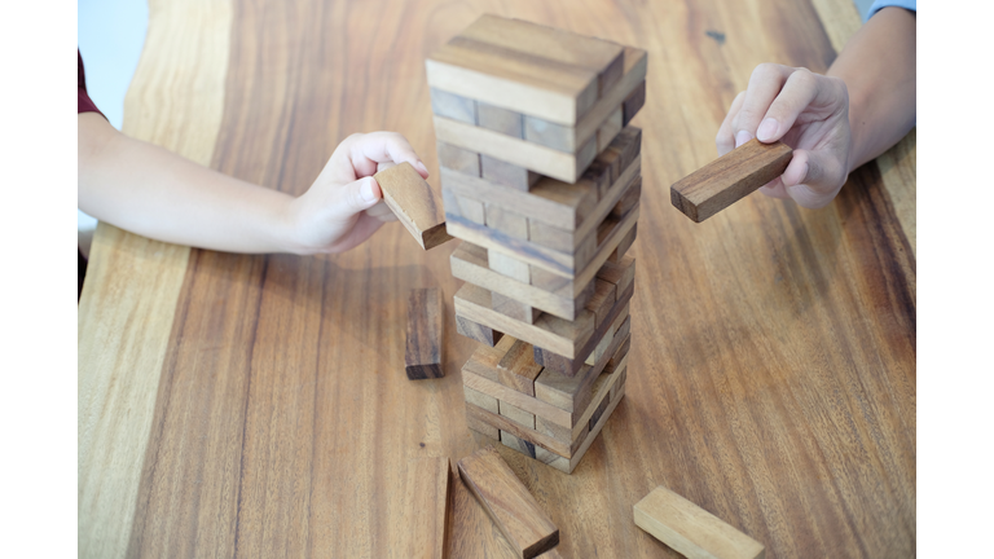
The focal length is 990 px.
Between the jenga tower at x=539, y=225 and the block on table at x=425, y=334, which is nearer the lens?

the jenga tower

Tell me how far into the scene the wooden block at x=513, y=79 sits, measured from the camera.

about 376 millimetres

Planning a pinch grasp on the wooden block at x=513, y=79: how wide is it?

about 22 millimetres

open gripper how much for the jenga tower at x=539, y=225?

about 78 millimetres

Could you tell me how long the jenga tower at x=539, y=225 is in the real world?

about 185 millimetres

